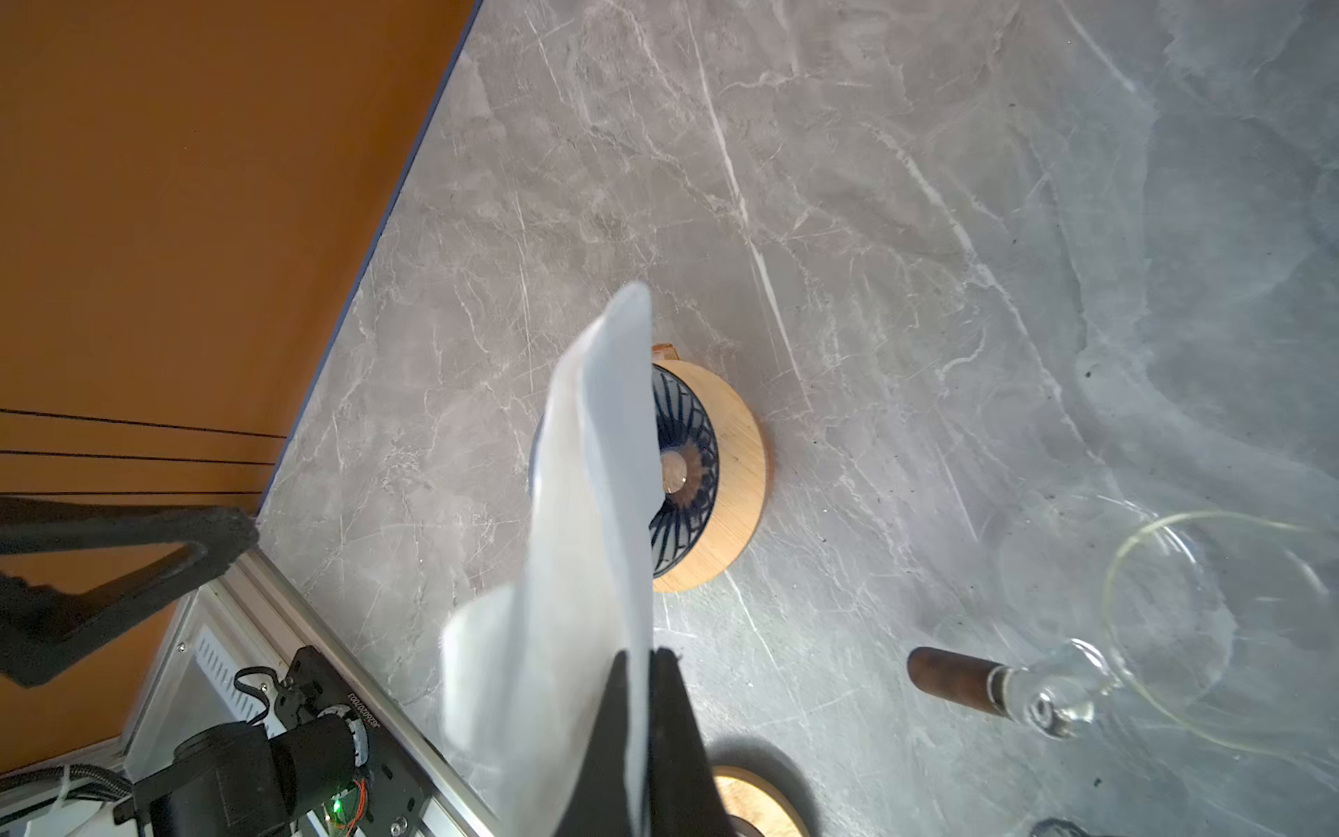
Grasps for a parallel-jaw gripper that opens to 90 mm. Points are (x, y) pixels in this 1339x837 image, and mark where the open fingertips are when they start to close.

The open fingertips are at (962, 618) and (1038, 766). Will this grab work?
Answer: Yes

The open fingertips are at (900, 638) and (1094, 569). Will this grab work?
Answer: No

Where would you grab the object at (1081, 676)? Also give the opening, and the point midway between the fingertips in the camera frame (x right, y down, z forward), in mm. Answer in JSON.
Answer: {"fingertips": [[976, 635], [1034, 744]], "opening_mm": 44, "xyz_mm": [158, 119, 211]}

